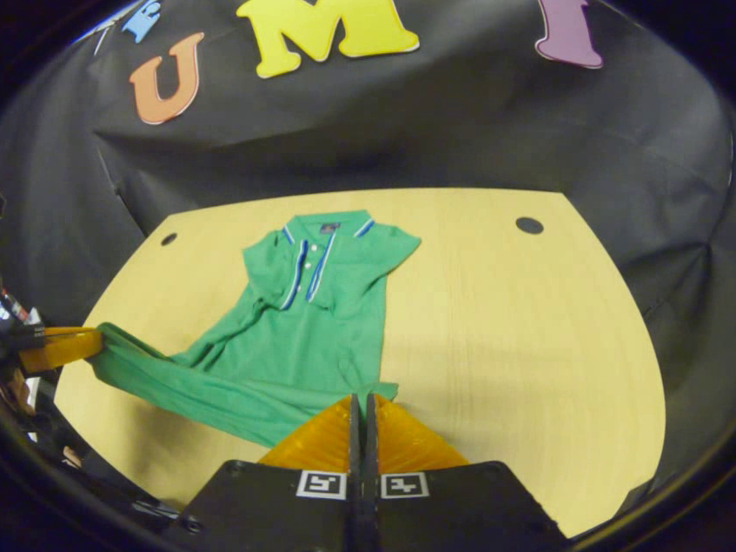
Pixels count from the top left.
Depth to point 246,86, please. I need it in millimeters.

~443 millimeters

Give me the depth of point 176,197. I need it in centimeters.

~76 centimeters

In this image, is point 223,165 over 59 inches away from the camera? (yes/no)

No

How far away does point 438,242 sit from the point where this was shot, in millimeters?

~453 millimeters

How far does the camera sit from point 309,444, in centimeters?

~9 centimeters

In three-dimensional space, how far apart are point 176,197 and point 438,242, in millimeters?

~870 millimeters

